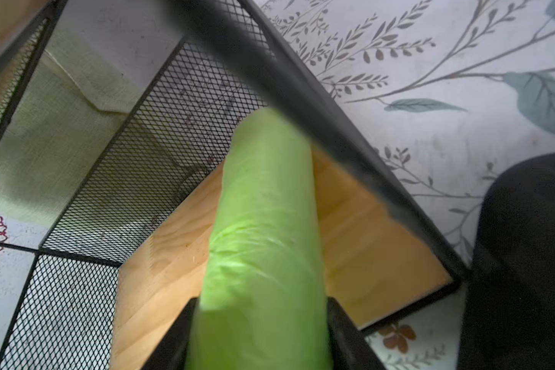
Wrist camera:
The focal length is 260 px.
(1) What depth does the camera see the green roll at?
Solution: 7.1 cm
